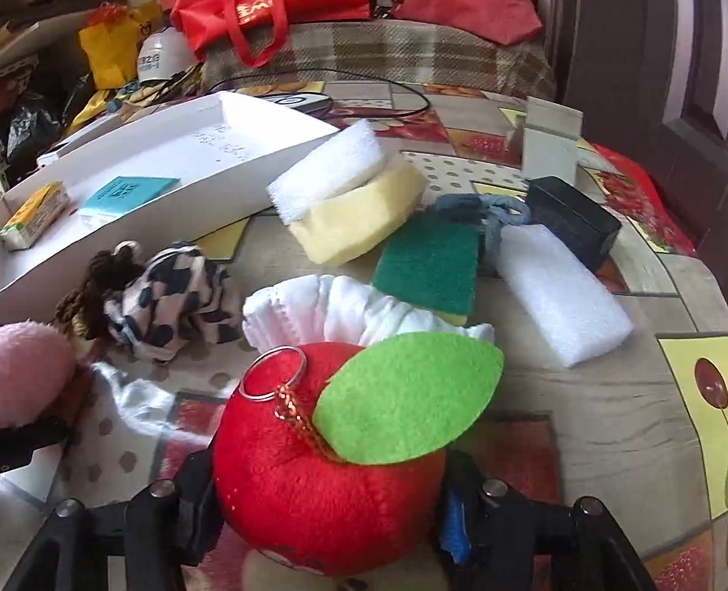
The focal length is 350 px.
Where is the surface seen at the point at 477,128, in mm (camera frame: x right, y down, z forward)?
(139, -202, 370)

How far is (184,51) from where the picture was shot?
62.4 cm

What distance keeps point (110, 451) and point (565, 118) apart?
39.5 cm

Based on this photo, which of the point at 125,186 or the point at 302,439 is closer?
the point at 302,439

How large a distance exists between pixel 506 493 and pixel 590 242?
0.172 meters

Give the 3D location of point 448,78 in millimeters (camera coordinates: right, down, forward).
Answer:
(174, -425, 569)

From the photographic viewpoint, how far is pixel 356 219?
148mm

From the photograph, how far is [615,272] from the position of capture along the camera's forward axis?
0.202 metres

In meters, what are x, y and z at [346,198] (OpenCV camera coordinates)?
(-0.007, -0.041, 0.145)

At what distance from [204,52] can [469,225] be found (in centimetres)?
74.2

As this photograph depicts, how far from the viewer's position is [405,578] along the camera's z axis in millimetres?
83

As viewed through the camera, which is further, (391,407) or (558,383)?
(558,383)

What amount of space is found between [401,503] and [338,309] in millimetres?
59

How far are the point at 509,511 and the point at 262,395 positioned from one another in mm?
65

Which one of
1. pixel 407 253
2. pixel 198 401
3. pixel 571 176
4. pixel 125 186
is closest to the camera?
pixel 198 401

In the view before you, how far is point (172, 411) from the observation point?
0.401ft

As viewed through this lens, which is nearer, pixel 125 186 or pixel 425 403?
pixel 425 403

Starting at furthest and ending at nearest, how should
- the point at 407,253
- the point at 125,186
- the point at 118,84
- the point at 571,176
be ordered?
1. the point at 118,84
2. the point at 571,176
3. the point at 125,186
4. the point at 407,253

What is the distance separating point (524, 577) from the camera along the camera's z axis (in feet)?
0.142

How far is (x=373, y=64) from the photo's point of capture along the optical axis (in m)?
0.585

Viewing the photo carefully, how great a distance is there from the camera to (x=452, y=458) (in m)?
0.088

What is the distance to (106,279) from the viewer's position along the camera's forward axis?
0.402 feet

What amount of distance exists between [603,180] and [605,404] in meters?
0.289
